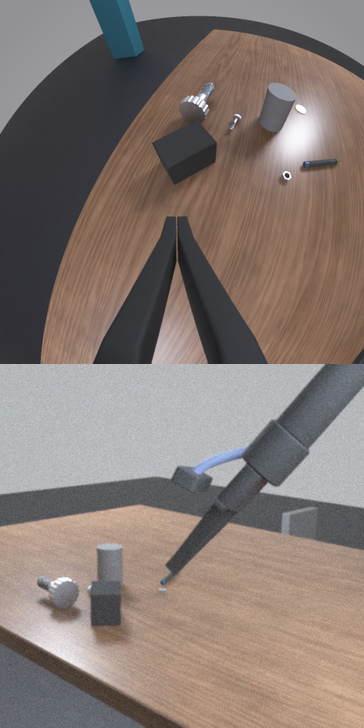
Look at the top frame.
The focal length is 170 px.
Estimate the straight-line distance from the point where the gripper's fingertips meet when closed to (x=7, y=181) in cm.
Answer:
242.4

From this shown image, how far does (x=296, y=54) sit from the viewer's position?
374mm

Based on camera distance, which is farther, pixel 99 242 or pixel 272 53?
pixel 272 53

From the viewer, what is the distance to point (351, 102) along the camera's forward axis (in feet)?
0.855

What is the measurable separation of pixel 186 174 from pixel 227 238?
0.321 ft

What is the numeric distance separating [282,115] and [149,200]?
23.6cm

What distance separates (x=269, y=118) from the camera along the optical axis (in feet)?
0.739

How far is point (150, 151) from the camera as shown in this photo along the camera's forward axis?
0.853 feet

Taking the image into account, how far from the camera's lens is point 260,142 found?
24.2cm

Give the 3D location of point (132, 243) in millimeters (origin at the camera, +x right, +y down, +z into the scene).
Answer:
(-66, 82, 205)

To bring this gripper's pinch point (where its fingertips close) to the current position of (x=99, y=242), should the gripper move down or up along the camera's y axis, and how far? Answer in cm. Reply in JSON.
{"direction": "down", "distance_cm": 5.4}

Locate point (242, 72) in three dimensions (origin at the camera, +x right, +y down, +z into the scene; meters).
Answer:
(0.147, -0.263, 0.326)

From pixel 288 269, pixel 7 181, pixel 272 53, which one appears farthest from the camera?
pixel 7 181

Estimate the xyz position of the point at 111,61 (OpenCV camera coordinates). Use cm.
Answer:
(-104.4, -178.6, 187.0)

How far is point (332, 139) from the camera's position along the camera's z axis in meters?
0.225

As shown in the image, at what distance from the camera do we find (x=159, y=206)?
222 millimetres

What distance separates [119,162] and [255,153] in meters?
0.216

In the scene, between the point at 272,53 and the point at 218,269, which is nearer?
the point at 218,269

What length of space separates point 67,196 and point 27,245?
63.0 cm

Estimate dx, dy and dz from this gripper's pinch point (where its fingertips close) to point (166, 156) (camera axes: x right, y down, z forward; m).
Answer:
(-0.015, -0.063, 0.077)

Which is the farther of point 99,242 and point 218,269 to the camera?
point 99,242

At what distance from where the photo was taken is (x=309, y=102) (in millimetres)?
269

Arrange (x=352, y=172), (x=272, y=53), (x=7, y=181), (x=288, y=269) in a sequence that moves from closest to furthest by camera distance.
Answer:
1. (x=288, y=269)
2. (x=352, y=172)
3. (x=272, y=53)
4. (x=7, y=181)

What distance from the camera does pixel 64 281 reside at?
188 mm

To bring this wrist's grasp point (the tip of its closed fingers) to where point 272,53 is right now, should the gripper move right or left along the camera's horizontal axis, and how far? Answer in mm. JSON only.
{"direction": "right", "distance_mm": 298}

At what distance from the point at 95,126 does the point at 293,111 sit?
1415 millimetres

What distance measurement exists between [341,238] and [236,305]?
0.612 feet
